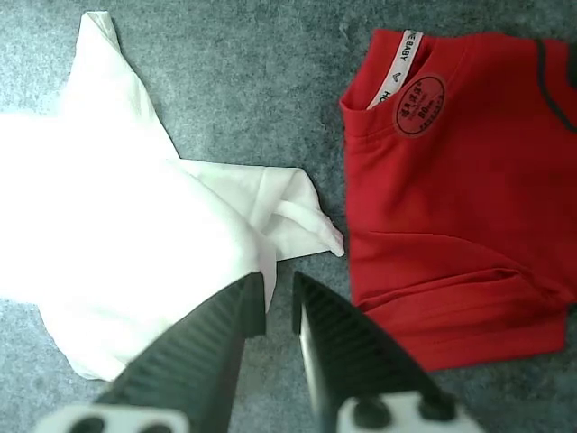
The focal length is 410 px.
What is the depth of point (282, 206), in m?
0.251
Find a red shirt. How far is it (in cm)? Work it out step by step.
Pixel: (462, 164)
Edge pixels: (458, 38), (458, 365)
Size in the image = 365 - 38 = 327 px
Actual size ≈ 19.3 cm
Distance from the camera = focal length · actual size / size in the image = 410 · 19.3 / 327 = 24.2 cm
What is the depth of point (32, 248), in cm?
28.5
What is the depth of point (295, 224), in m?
0.258
